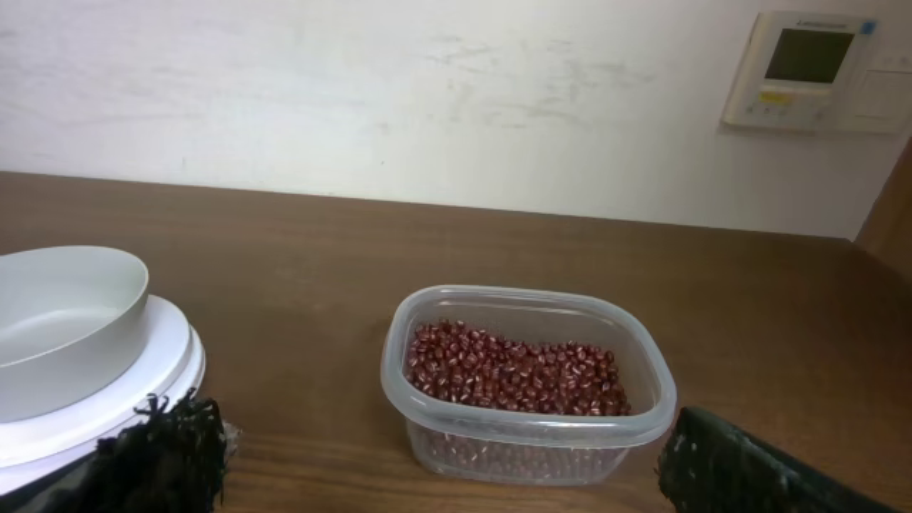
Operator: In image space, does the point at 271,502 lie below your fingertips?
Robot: yes
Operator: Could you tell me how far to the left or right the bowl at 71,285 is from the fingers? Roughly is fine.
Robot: left: 25 cm
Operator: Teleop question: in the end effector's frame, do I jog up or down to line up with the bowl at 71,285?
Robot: down
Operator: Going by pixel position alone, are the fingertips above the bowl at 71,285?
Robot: no
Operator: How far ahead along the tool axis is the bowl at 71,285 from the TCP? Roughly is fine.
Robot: roughly 19 cm
